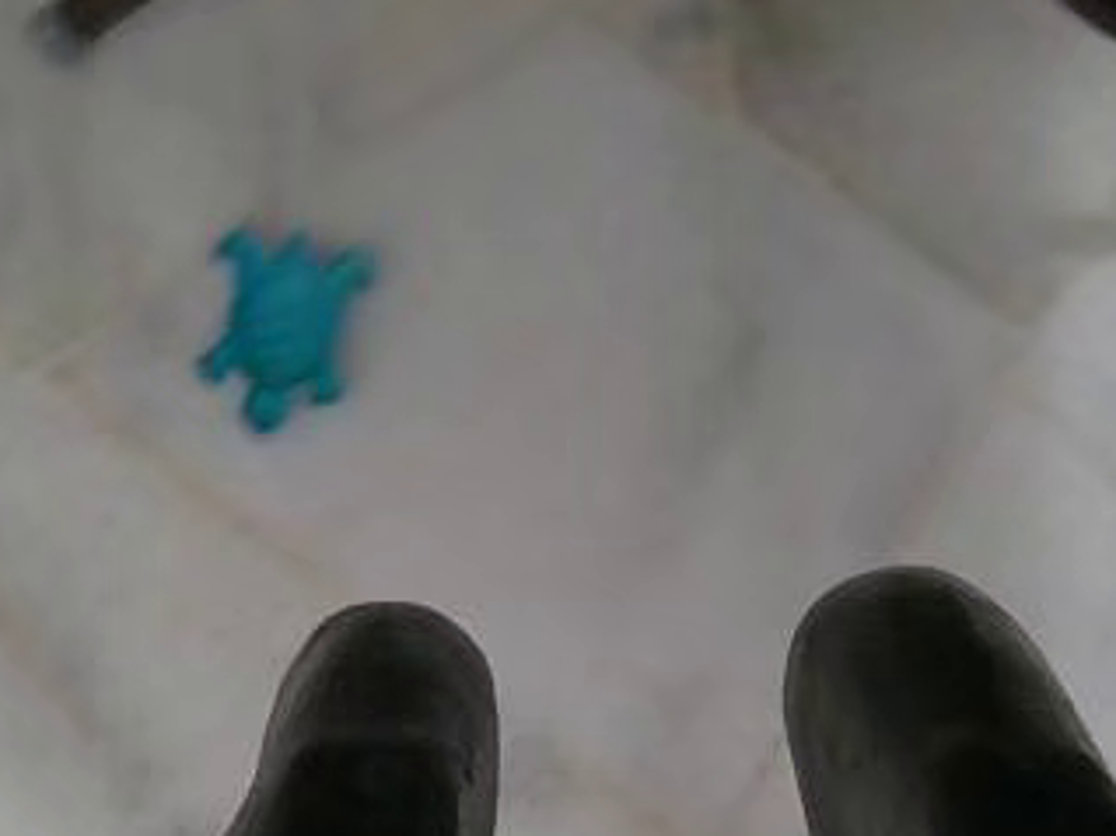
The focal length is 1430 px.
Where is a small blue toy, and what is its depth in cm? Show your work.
Location: (299, 285)
Edges: (254, 427), (302, 237)
Apparent size = sqrt((302 - 254)^2 + (427 - 237)^2) = 196 px
Real size ≈ 9.0 cm
Depth = focal length * real size / apparent size = 1430 * 9.0 / 196 = 65.7 cm
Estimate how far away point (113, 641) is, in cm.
65.7
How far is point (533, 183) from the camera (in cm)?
67.4
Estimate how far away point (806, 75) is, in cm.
68.2
